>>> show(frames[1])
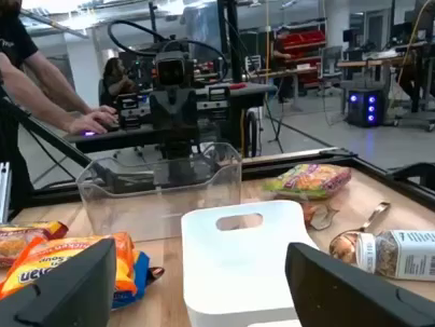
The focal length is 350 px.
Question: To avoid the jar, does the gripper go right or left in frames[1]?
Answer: left

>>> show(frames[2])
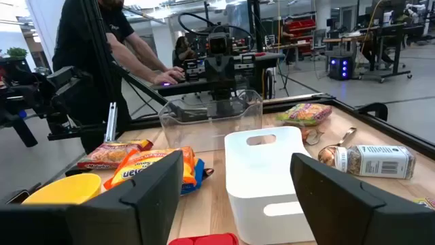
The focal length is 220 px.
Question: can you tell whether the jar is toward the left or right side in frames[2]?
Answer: right

